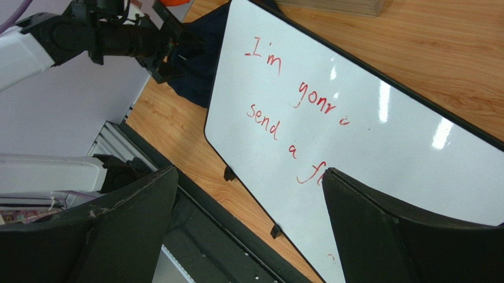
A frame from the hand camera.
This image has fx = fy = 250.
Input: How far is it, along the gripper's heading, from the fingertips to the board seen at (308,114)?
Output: 6.1 inches
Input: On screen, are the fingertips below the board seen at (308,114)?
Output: yes
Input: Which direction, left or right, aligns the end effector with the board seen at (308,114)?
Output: right
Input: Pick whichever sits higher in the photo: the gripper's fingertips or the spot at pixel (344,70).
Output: the spot at pixel (344,70)
